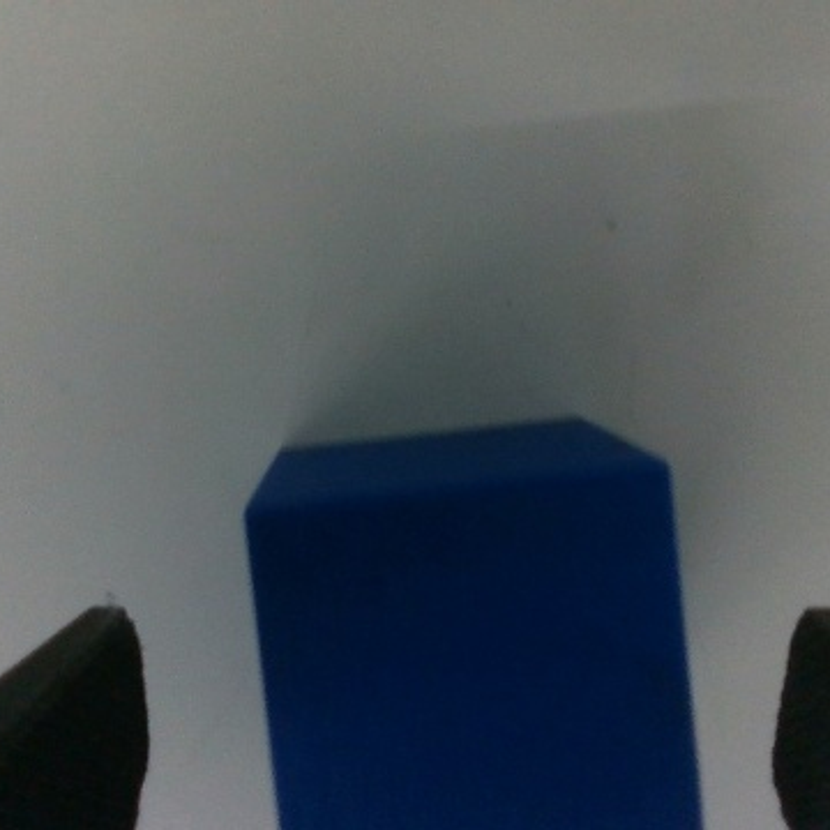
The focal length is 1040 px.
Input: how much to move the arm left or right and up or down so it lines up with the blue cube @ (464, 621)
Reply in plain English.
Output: Depth aside, aligning with the blue cube @ (464, 621) needs a move of 0.1 cm to the right and 1.2 cm up.
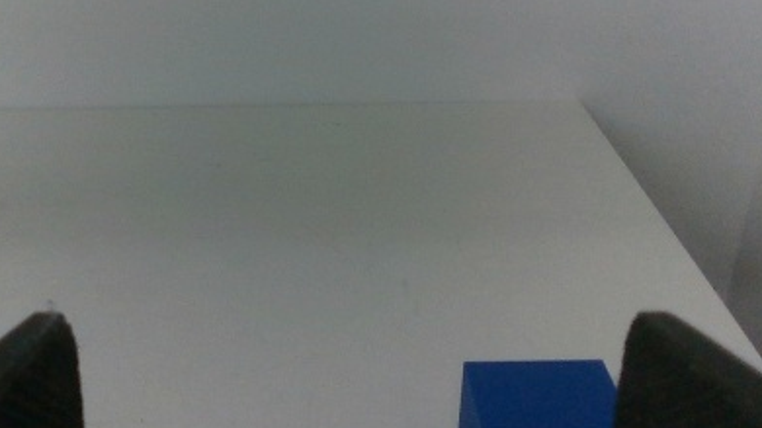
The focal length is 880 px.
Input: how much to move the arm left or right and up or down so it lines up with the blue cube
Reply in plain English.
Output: Depth aside, aligning with the blue cube needs a move of 6.8 cm to the right and 10.7 cm down.
